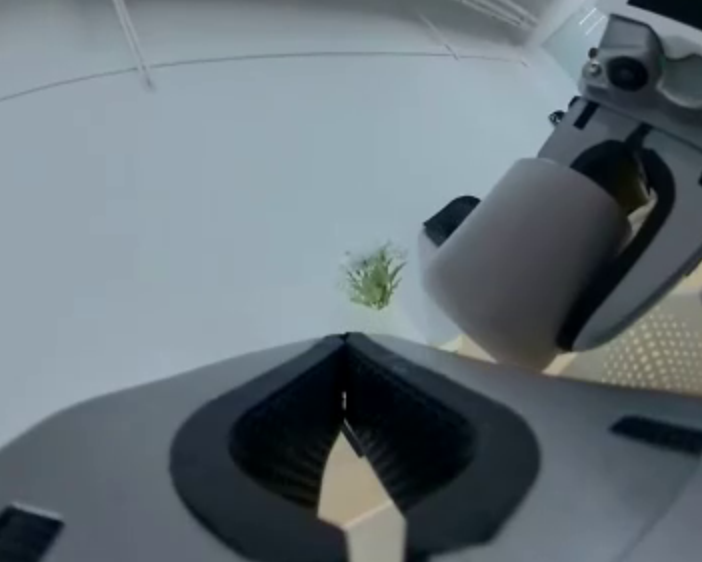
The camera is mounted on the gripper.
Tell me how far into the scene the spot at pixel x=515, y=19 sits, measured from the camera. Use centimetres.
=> 289.4 cm
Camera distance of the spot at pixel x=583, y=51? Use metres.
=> 3.342 m
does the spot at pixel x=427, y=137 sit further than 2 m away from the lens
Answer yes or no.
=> no
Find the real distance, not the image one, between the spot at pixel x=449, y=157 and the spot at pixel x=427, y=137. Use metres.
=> 0.158 m
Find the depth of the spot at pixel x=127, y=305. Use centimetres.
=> 62.8 cm
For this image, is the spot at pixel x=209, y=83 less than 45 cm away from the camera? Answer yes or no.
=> no
